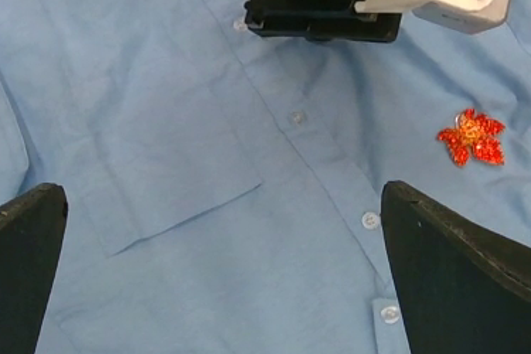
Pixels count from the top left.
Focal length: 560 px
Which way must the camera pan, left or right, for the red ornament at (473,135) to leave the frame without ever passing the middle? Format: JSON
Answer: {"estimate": "left"}
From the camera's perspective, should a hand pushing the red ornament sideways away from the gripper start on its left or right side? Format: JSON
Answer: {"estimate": "left"}
